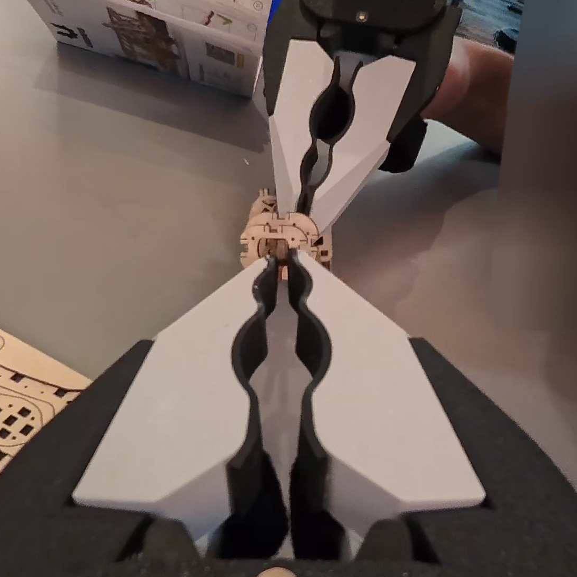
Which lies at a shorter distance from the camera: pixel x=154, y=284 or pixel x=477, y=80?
pixel x=154, y=284
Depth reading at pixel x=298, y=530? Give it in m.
0.16
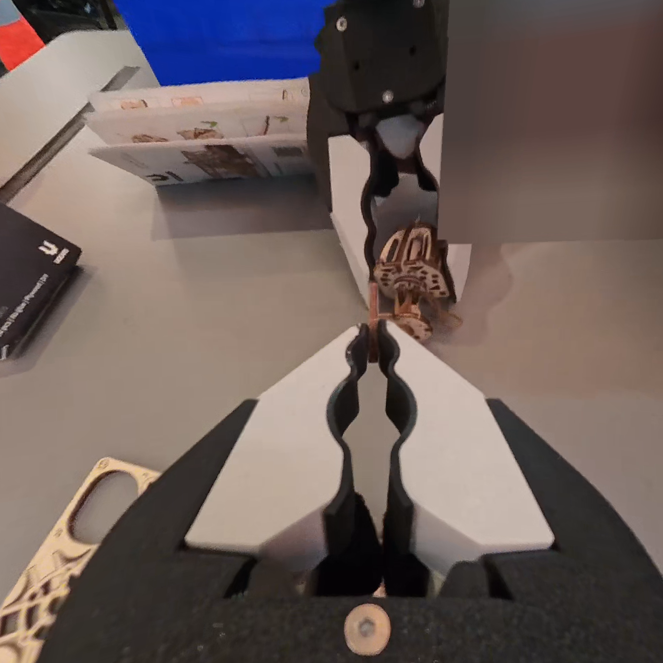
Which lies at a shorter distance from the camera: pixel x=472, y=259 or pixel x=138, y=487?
pixel x=138, y=487
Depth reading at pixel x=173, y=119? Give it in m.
0.30
